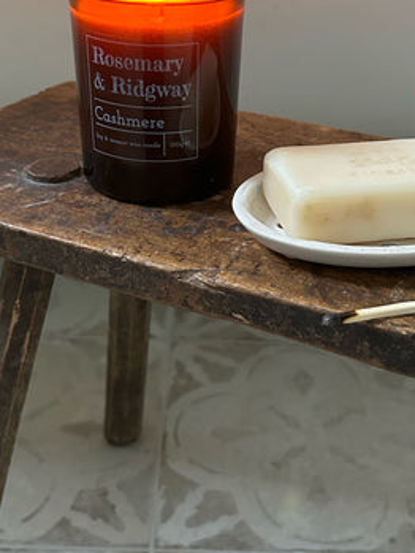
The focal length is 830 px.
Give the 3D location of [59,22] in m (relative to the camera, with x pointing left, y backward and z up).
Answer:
(0.13, -0.74, 0.23)

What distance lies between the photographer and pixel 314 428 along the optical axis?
746 mm

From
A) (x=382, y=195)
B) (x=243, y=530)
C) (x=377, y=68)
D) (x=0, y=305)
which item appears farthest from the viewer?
(x=377, y=68)

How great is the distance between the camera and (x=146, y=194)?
0.41 m

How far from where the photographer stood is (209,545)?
2.04ft

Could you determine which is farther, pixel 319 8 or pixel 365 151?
pixel 319 8

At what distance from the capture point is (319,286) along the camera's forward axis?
343 mm

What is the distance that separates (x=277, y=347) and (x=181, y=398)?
5.2 inches

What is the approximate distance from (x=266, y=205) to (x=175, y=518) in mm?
336

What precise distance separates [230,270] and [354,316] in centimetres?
6

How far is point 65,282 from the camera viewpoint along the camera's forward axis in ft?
3.22

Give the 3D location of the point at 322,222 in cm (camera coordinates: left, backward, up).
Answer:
(-5, -35, 2)

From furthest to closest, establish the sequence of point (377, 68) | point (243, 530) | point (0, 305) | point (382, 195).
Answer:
point (377, 68)
point (243, 530)
point (0, 305)
point (382, 195)

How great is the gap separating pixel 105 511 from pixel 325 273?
372mm

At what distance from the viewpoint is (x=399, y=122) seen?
30.7 inches

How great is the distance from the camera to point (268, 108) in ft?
2.57

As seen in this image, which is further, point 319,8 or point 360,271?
point 319,8

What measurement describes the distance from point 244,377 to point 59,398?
0.18 m

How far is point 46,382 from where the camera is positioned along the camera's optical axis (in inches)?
31.5

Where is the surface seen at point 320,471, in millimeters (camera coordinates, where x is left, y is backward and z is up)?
(-94, -695, -161)

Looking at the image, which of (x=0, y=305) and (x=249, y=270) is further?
(x=0, y=305)

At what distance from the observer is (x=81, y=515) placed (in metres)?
0.65

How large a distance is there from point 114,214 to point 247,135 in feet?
0.45
